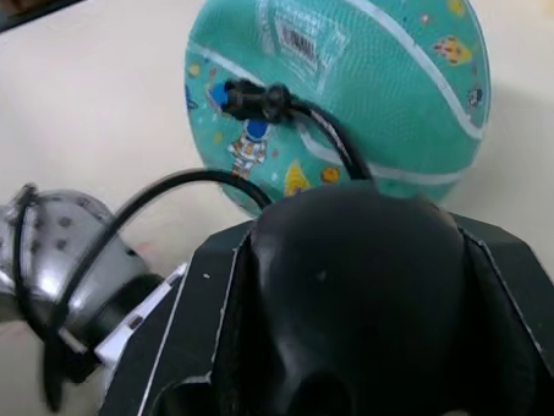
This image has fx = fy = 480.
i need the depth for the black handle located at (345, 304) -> 6.6 centimeters
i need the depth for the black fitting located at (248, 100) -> 24.4 centimeters
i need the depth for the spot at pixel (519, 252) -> 7.0 centimeters
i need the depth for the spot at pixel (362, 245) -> 7.1 centimeters
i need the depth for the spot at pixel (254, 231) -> 8.2 centimeters
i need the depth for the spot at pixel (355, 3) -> 21.4 centimeters
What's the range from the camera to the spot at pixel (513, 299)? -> 6.2 centimeters
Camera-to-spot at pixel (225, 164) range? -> 27.9 centimeters
